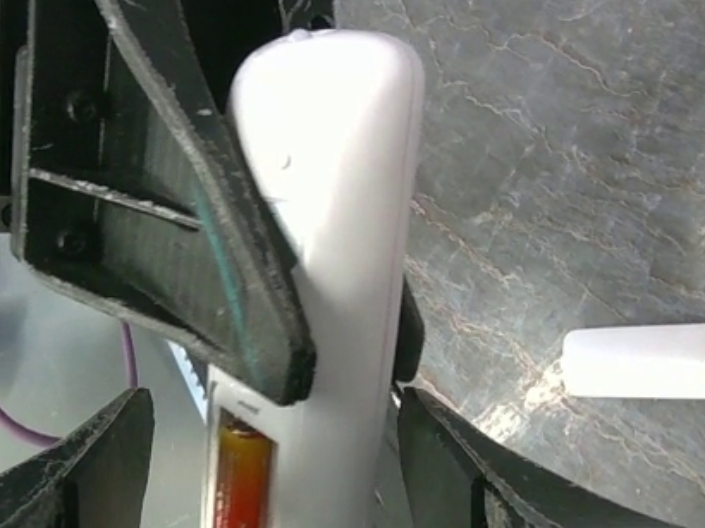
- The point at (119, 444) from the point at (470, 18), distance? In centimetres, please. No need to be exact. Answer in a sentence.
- The distance of the point at (119, 444) from the point at (470, 18) is about 29 cm.
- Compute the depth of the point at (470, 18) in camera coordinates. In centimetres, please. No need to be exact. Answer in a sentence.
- In this image, the depth of the point at (470, 18) is roughly 35 cm.
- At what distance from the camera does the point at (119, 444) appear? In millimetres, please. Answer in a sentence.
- The point at (119, 444) has a depth from the camera of 111 mm.
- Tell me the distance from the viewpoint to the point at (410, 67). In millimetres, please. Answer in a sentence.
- The point at (410, 67) sits 114 mm from the camera.
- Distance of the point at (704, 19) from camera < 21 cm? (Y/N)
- N
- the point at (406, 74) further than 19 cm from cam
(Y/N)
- N
